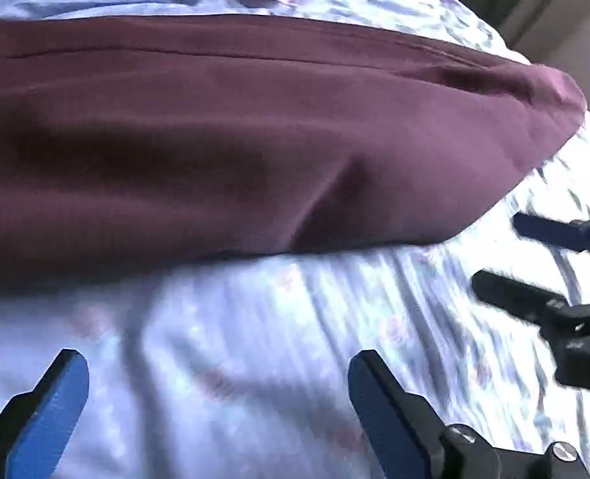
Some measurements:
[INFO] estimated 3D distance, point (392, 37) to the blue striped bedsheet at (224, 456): 0.41 meters.
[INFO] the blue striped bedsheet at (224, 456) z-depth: 0.15 meters.
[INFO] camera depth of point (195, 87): 0.22 meters.
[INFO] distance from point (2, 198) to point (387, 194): 0.20 meters.
